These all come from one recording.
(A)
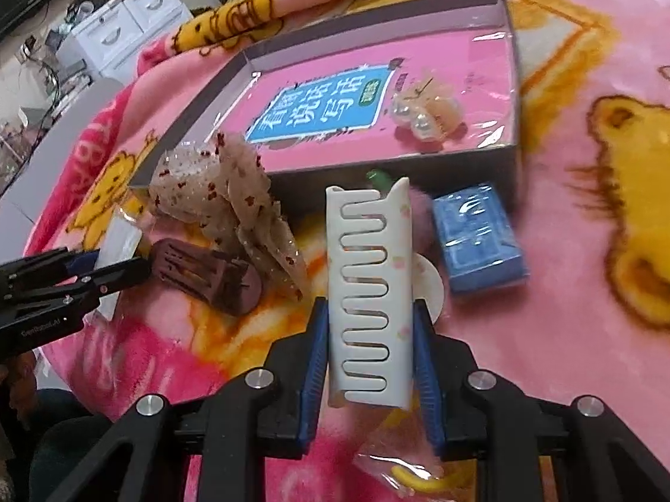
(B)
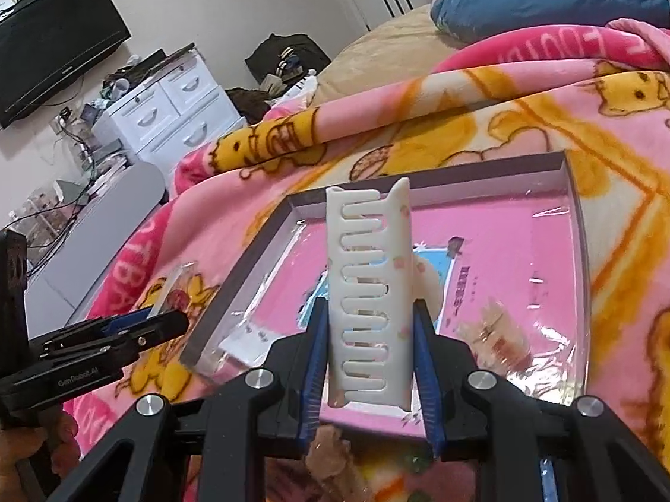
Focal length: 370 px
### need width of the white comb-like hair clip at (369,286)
2.6 cm

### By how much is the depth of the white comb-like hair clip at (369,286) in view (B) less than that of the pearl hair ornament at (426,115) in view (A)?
9.2 cm

